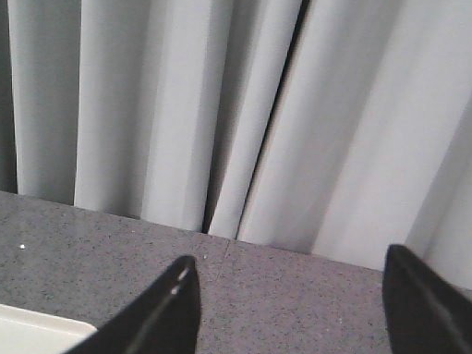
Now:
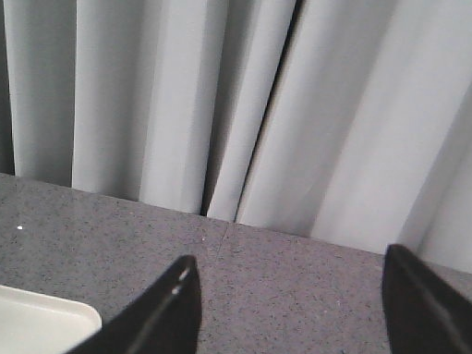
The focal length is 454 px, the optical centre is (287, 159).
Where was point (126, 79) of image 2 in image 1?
[128, 98]
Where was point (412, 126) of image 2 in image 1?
[411, 142]
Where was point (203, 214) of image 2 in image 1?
[205, 232]
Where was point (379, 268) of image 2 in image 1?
[381, 285]
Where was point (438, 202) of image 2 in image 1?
[439, 219]
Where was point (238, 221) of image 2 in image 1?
[240, 238]
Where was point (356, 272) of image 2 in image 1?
[357, 289]
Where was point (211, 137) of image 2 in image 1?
[212, 155]
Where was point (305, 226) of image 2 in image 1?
[306, 244]
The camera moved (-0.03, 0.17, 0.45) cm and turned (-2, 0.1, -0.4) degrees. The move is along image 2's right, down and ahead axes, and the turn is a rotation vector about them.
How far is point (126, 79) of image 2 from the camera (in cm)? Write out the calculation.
In image 1: (128, 98)
Lens distortion: small
With the camera's turn undone = (128, 98) rotated by (2, -0.1, 0.4) degrees = (127, 81)
Disparity in y = 81 - 79 = 2 px, too small to triangulate
Depth by eye ≈ 60.3 cm
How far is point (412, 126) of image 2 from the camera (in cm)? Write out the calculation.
In image 1: (411, 142)
Lens distortion: small
With the camera's turn undone = (411, 142) rotated by (2, -0.1, 0.4) degrees = (411, 127)
Disparity in x = 411 - 412 = -1 px, too small to triangulate
Depth by eye ≈ 59.0 cm
